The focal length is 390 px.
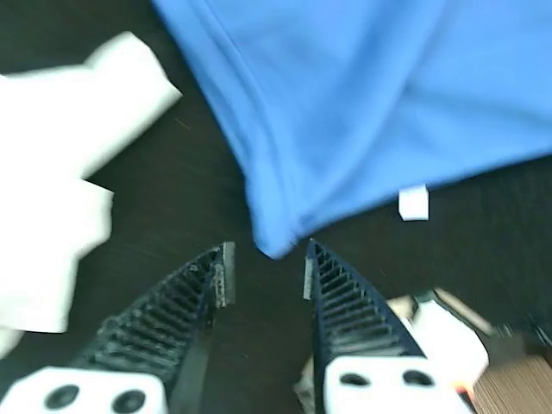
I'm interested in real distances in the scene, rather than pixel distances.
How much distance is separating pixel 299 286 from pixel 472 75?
0.149 m

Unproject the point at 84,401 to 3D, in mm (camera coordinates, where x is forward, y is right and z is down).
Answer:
(69, -32, 35)

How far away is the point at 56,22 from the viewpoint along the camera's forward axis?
0.197 meters

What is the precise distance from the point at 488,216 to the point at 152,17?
0.206 m

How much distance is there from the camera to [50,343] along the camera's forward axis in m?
0.265

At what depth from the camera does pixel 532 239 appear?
0.220 metres

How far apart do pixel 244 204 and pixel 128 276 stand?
0.091 metres

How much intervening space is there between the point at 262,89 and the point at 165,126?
0.057 meters

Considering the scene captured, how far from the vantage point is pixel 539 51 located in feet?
0.618

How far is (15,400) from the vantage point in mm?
69

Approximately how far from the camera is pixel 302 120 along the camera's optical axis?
0.206 metres

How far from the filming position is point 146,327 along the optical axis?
0.303ft

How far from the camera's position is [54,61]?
0.205 metres

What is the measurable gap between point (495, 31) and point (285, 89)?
10.4 centimetres

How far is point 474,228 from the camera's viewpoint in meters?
0.221

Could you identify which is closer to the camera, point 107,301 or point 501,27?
point 501,27

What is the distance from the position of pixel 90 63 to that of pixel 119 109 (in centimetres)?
2.7

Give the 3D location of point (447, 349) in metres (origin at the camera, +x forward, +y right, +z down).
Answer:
(0.245, 0.112, 0.092)

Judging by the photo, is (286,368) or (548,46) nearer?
(548,46)

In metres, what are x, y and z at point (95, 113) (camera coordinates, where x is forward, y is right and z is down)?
(0.202, -0.088, -0.045)
